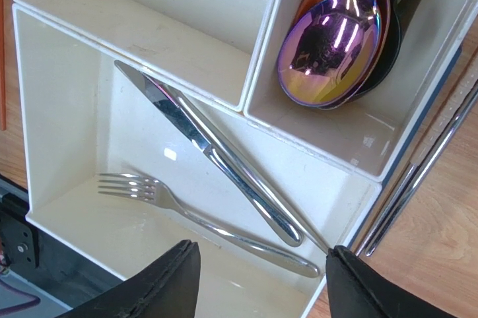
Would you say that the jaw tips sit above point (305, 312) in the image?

yes

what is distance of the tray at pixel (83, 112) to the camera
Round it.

around 33 centimetres

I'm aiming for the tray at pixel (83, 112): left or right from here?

left

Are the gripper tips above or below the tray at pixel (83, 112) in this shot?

below

